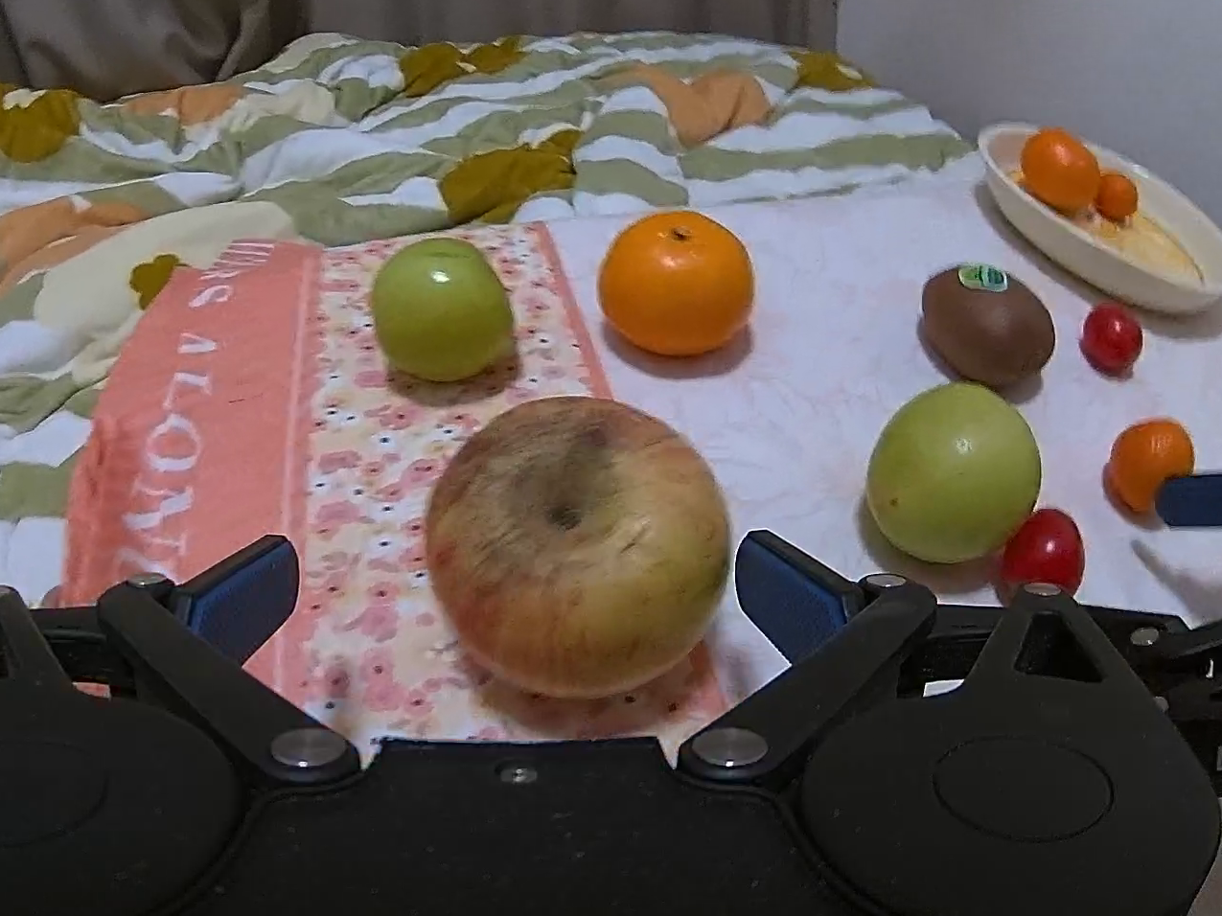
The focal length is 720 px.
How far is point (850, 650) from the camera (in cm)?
7.9
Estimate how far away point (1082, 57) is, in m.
0.724
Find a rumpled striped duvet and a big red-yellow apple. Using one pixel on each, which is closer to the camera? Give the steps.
Rumpled striped duvet: at (425, 123), depth: about 92.9 cm
Big red-yellow apple: at (578, 546), depth: about 14.3 cm
Compare the depths: 14.3 < 92.9
Closer to the camera: big red-yellow apple
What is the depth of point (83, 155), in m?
0.783
